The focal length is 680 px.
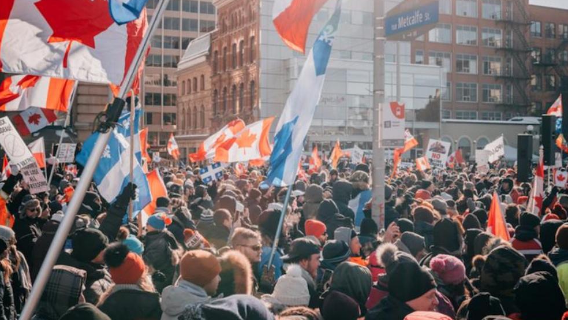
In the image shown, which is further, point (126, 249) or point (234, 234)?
point (234, 234)

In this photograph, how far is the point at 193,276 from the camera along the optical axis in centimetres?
462

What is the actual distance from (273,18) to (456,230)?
10.6ft

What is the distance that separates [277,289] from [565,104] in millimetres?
60326

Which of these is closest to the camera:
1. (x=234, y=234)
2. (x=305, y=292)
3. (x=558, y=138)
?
(x=305, y=292)

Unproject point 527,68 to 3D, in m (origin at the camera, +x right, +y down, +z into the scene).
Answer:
(27.80, -10.42, 78.30)

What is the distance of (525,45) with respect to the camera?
254ft

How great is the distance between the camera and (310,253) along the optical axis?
6154 mm

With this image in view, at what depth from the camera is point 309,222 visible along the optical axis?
846 cm

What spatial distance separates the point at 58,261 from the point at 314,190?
18.7 feet

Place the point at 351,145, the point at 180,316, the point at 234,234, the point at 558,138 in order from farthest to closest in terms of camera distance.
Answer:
the point at 351,145 → the point at 558,138 → the point at 234,234 → the point at 180,316

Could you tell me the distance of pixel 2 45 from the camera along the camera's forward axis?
232 inches

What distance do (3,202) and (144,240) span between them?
3.30 meters

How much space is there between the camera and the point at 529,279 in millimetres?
4610

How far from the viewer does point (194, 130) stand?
79.0 meters

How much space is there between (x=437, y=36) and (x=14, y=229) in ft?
228

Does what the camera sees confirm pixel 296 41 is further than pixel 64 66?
Yes

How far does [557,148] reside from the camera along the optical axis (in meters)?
26.1

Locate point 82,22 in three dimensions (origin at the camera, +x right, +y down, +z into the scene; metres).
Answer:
(-1.82, -1.23, 6.13)

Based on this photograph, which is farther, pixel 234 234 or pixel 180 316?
pixel 234 234

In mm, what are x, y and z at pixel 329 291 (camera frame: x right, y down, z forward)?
(342, 995, 5121)

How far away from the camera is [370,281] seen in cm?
529

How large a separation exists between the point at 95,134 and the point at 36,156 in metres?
6.40
